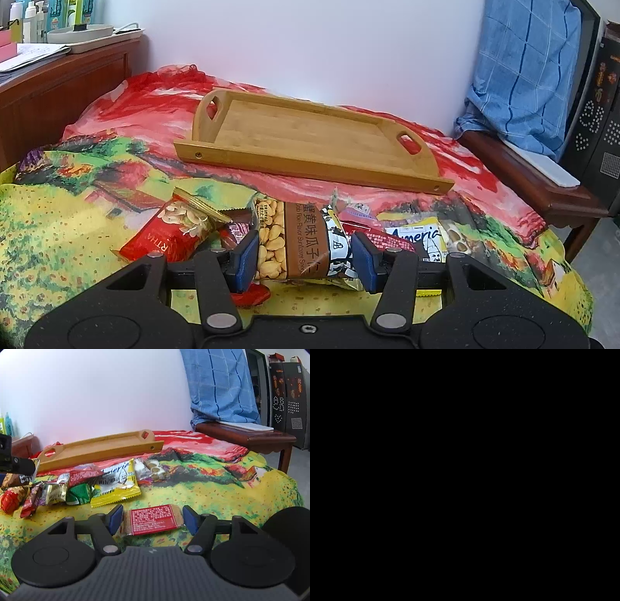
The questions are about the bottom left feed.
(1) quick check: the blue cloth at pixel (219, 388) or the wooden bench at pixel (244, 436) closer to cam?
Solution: wooden bench
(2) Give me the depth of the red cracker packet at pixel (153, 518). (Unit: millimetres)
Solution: 137
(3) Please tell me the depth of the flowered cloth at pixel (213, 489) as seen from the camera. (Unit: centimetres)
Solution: 21.3
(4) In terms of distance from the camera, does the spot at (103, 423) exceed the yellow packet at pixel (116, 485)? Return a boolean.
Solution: true
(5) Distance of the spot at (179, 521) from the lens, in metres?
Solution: 0.134
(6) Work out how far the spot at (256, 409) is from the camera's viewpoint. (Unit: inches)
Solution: 28.8
